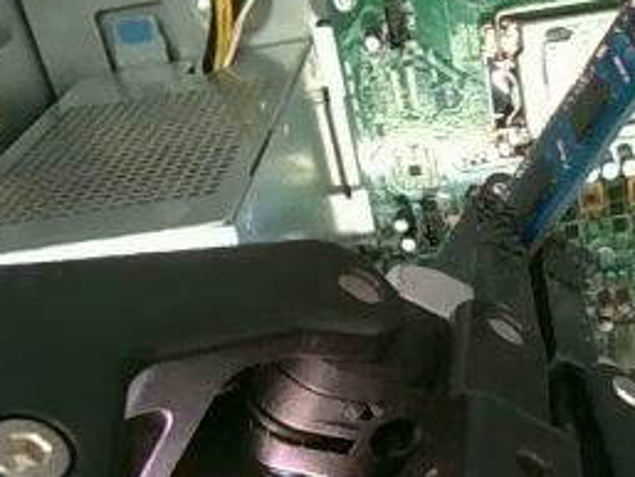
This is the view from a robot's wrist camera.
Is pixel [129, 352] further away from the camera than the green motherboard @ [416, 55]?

No.

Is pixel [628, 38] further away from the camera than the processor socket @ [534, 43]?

No.

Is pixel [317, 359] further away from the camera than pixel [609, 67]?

No.

